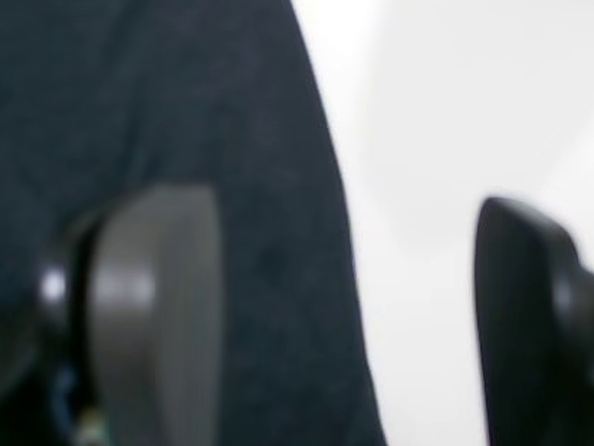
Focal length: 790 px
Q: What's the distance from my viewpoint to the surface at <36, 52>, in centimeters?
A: 20.3 cm
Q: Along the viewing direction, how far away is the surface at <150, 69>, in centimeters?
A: 21.3 cm
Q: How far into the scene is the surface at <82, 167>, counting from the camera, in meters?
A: 0.205 m
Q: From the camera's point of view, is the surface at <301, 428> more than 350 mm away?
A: No
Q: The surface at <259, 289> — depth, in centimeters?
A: 22.0 cm
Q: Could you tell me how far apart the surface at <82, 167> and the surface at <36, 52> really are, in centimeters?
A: 2.9 cm
